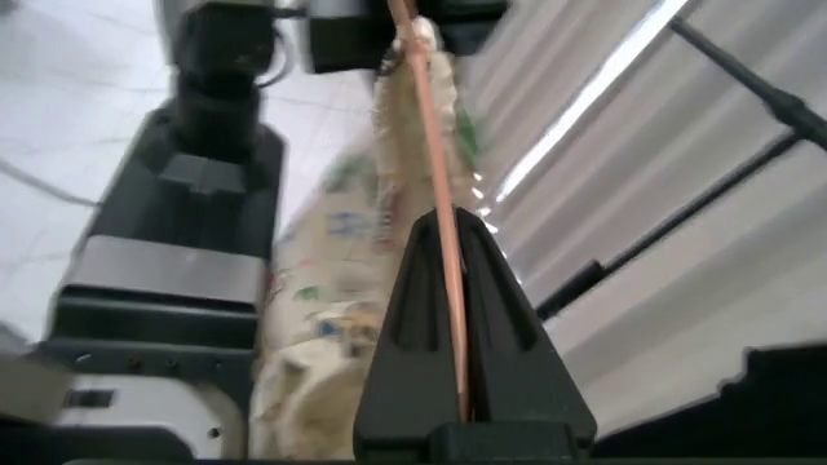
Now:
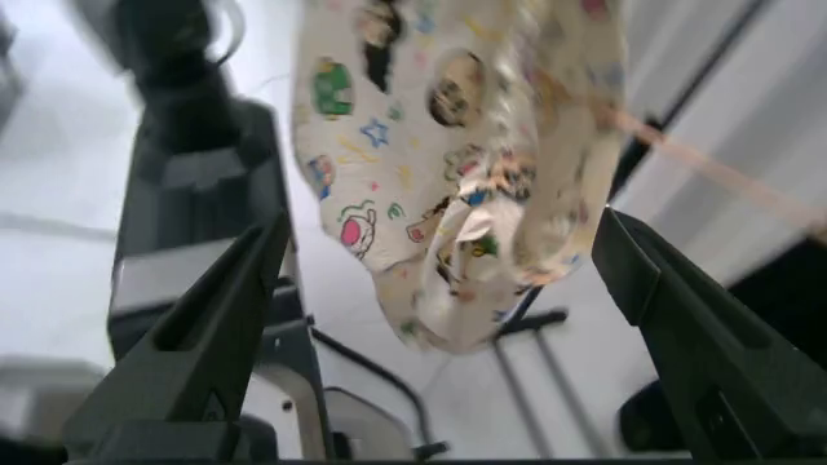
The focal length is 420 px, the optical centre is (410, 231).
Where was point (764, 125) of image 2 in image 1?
[678, 298]
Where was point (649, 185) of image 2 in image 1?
[574, 315]
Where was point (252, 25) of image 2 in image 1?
hidden
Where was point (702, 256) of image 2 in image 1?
[602, 394]
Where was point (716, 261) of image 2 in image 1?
[612, 403]
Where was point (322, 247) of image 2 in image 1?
hidden
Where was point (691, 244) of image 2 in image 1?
[596, 381]
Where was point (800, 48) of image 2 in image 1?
[718, 246]
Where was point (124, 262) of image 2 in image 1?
[98, 239]
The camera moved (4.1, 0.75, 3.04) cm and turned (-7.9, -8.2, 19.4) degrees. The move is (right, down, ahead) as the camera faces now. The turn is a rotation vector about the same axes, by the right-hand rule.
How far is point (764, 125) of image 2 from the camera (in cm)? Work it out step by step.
Match in image 1: (678, 298)
Lens distortion: small
With the camera's turn undone = (678, 298) rotated by (7.9, 8.2, -19.4) degrees = (770, 131)
Parallax in x = 770 - 764 = 6 px, too small to triangulate
Depth by eye ~ 107.3 cm
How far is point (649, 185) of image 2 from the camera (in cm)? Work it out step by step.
Match in image 1: (574, 315)
Lens distortion: small
With the camera's turn undone = (574, 315) rotated by (7.9, 8.2, -19.4) degrees = (655, 188)
Parallax in x = 655 - 649 = 6 px, too small to triangulate
Depth by eye ~ 148.5 cm
